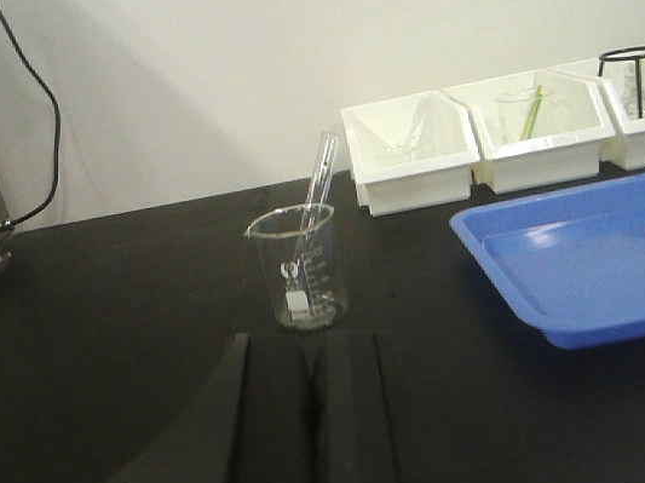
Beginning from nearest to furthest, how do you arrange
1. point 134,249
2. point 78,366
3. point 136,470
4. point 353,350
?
point 136,470
point 353,350
point 78,366
point 134,249

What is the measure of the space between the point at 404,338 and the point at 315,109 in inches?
23.17

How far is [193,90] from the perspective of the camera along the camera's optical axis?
986 mm

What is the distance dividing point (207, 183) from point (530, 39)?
0.59 m

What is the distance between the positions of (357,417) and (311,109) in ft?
3.09

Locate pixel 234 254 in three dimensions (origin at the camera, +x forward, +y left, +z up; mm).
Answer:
(756, 114, -18)

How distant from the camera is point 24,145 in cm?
101.6

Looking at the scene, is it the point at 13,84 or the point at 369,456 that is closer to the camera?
the point at 369,456

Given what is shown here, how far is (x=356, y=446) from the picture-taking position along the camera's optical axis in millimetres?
84

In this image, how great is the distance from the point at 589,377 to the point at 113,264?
0.61 metres

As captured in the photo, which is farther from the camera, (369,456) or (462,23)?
(462,23)

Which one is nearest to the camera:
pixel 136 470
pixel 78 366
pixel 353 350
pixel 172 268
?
pixel 136 470

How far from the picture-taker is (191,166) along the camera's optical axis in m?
1.03

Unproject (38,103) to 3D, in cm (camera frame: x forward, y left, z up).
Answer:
(98.9, 47.8, 23.2)

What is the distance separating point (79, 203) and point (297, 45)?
18.75 inches

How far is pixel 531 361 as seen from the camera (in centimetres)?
44.0

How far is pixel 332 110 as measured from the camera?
3.279 feet

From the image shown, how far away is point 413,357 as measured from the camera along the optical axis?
0.47 meters

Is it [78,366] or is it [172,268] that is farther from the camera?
[172,268]

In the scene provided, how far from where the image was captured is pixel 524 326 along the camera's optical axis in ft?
1.58

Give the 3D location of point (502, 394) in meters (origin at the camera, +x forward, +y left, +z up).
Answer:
(0.414, -0.122, -0.104)

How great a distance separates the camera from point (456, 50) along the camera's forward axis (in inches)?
37.94

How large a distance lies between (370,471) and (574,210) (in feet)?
2.03
